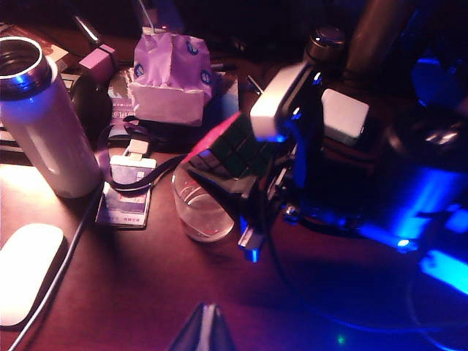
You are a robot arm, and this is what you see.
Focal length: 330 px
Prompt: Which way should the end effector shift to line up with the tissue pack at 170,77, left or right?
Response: Left

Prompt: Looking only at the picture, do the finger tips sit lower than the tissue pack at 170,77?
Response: Yes

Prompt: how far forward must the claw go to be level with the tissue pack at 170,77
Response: Approximately 38.5 centimetres

